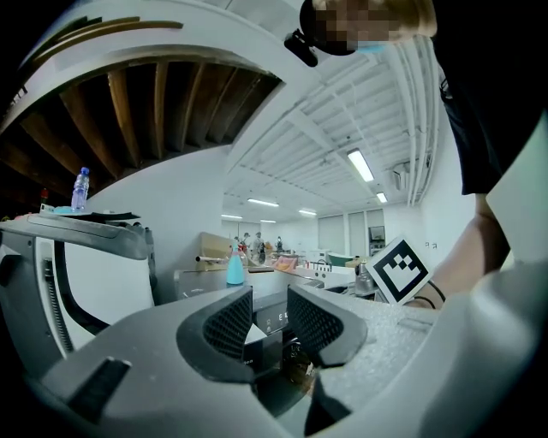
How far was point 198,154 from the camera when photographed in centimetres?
158.6

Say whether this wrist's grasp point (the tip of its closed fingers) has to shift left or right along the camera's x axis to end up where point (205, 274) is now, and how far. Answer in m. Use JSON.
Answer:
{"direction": "left", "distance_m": 0.396}

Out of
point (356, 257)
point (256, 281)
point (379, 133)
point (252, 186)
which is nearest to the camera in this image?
point (256, 281)

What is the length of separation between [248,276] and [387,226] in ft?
18.21

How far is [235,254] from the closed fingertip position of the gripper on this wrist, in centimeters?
52.3

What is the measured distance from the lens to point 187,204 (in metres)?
1.49

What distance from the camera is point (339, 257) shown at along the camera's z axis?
4634mm

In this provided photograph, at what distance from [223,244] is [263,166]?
1942 millimetres

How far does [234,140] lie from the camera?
1.83m

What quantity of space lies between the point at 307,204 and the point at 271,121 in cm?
408.3

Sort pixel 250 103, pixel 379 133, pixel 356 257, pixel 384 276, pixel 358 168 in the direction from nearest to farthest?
pixel 384 276, pixel 250 103, pixel 379 133, pixel 358 168, pixel 356 257

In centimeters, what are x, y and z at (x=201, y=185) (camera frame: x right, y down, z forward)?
(-99.6, -45.5, 163.9)

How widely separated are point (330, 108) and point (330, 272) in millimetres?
3218

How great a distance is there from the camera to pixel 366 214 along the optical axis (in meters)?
4.68

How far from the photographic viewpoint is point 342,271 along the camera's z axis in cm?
277.9

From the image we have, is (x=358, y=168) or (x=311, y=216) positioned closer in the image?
(x=358, y=168)

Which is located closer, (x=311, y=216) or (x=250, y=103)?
(x=250, y=103)

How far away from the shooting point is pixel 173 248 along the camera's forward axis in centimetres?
131.5

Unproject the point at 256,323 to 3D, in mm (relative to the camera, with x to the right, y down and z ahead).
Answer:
(-48, 308, 309)

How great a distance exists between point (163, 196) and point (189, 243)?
0.68 meters

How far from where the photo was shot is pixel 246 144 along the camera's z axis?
1.73 meters

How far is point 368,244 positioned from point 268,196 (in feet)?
14.55

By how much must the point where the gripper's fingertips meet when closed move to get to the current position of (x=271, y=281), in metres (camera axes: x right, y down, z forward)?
(-0.017, 0.266, 0.488)

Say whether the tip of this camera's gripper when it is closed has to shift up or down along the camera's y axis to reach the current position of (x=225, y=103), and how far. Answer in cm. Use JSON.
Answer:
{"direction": "up", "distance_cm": 127.8}

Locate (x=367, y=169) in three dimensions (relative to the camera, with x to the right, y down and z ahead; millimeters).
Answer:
(1711, -865, 1936)

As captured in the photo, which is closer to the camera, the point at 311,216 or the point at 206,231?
the point at 206,231

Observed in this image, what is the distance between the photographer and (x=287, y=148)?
7.138ft
